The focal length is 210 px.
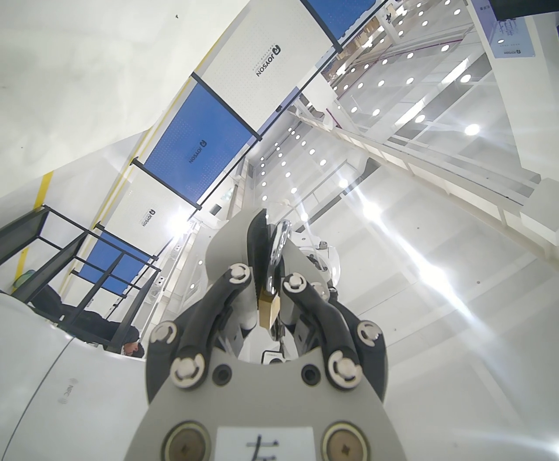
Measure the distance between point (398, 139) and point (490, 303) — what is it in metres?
6.27

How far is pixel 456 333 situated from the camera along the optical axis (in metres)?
5.65

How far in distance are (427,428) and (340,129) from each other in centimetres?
1078.2

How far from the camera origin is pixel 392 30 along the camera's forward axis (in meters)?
8.86

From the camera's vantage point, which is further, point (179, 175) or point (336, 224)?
point (336, 224)

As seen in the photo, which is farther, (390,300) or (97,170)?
(390,300)

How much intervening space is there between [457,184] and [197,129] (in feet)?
23.64

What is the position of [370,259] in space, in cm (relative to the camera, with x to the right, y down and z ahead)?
(376.1, 106.7, 789.2)

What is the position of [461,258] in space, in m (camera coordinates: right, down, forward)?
(5.985, 0.845, 6.290)

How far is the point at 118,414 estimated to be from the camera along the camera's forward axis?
0.33 meters

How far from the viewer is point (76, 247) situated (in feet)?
6.25

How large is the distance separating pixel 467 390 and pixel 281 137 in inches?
488.85

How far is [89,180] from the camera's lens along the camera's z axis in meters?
2.44

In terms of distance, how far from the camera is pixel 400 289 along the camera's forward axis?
23.367 ft

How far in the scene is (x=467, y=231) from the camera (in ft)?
20.94

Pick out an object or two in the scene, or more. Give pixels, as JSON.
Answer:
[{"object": "chrome shackle", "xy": [277, 261]}]

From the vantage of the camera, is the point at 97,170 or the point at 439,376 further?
the point at 439,376

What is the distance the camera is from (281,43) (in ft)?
8.03
